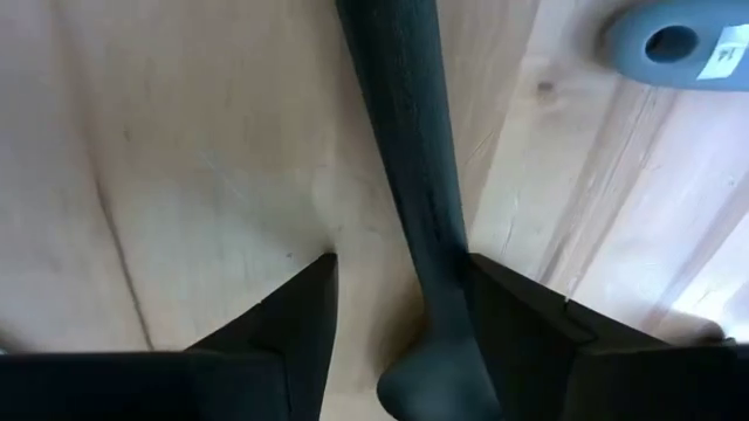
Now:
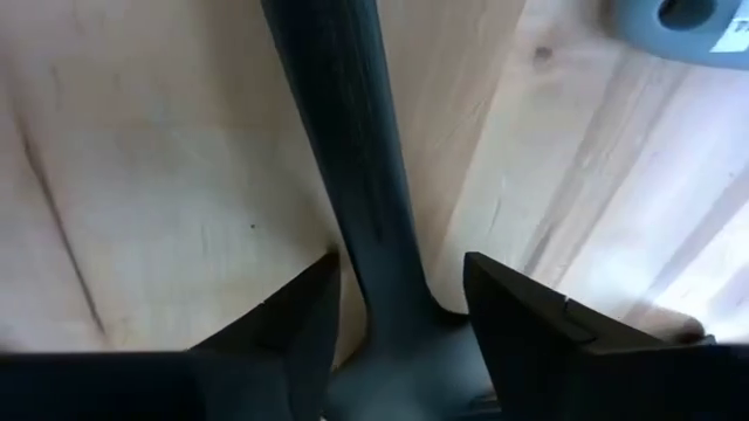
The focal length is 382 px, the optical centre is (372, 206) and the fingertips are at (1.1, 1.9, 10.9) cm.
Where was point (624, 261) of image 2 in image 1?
[636, 270]
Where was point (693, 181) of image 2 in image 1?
[696, 192]
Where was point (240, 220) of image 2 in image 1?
[273, 249]
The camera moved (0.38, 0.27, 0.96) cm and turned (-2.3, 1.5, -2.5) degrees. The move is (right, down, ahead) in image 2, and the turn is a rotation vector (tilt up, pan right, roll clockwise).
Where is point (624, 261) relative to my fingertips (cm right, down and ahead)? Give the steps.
Same point in image 1: (636, 270)
Lens distortion: small
Corrected for the turn = (636, 270) rotated by (2.3, -1.5, 2.5) degrees = (617, 264)
Disparity in x = 617 - 624 = -7 px, too small to triangulate
Depth: about 14.9 cm
Right of the camera: about 10.0 cm
Down from the camera: about 2.2 cm
Offset = (right, down, depth) - fingertips = (10.0, 2.2, 14.9) - (1.1, 1.9, 10.9) = (8.9, 0.3, 4.0) cm
If I closed now, would that point be between the fingertips? no
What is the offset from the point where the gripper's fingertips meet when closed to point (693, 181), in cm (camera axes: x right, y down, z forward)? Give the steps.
Same point in image 1: (696, 192)
Lens distortion: small, but the parallax is too slight for a reliable depth
Depth: about 12.9 cm
Right of the camera: about 11.0 cm
Down from the camera: about -0.9 cm
Offset = (right, down, depth) - fingertips = (11.0, -0.9, 12.9) - (1.1, 1.9, 10.9) = (9.9, -2.8, 2.0) cm
If I closed now, would that point be between the fingertips? no
